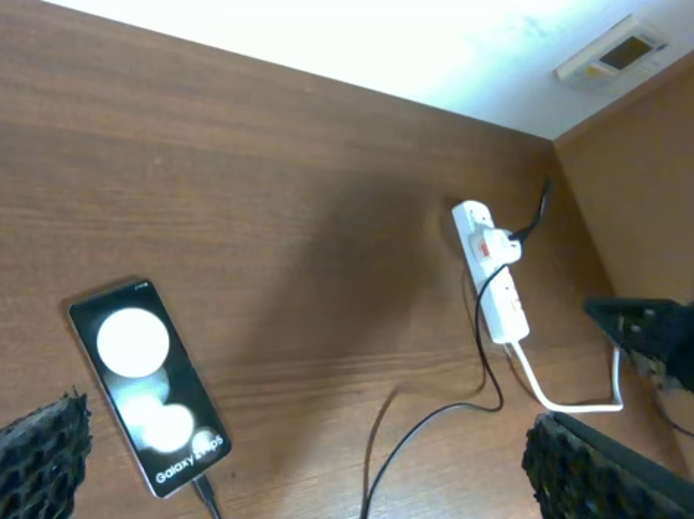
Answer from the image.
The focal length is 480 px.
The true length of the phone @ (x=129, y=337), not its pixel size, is 16.6 centimeters.
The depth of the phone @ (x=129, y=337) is 38.4 centimeters.
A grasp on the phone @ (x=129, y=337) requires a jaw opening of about 6.8 centimeters.
